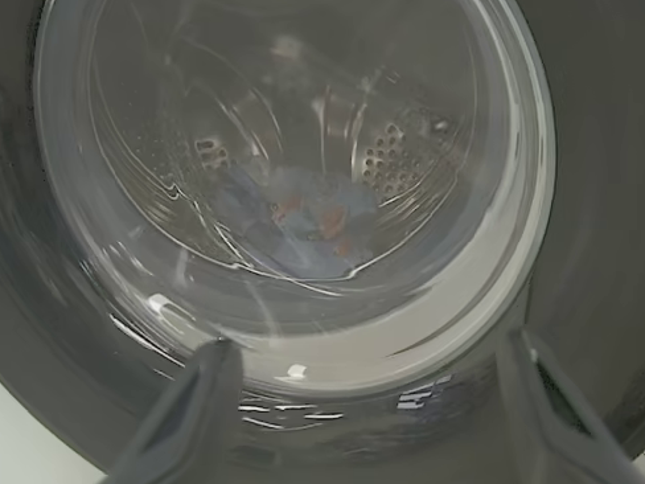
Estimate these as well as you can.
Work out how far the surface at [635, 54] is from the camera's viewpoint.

9.8 in

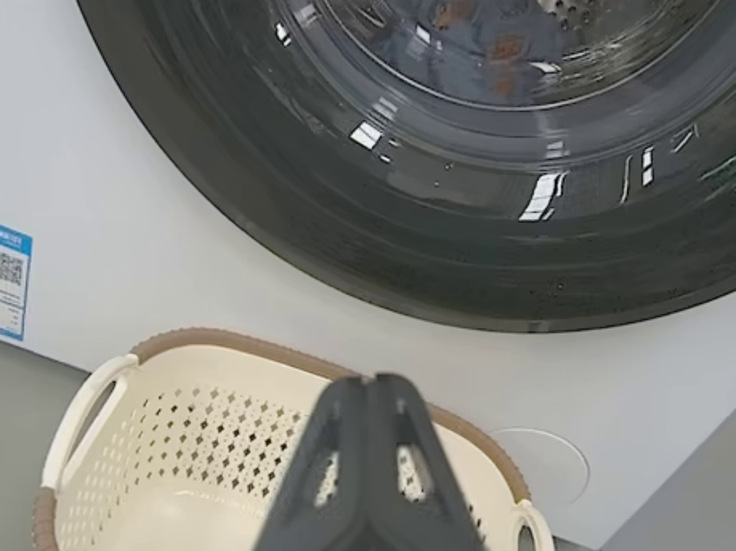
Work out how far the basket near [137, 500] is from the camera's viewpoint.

21.7 in

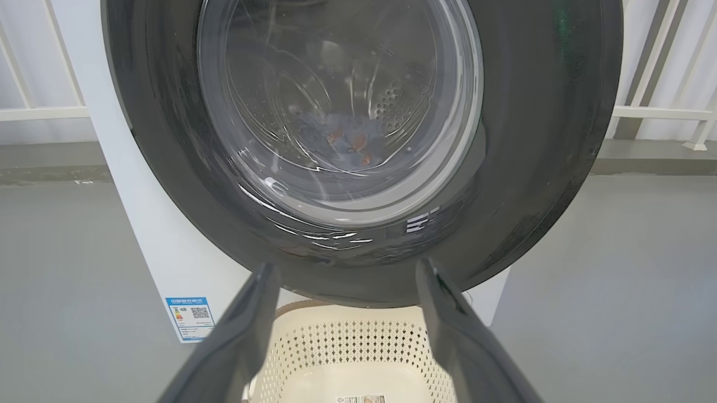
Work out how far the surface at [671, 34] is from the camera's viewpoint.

46.3 in

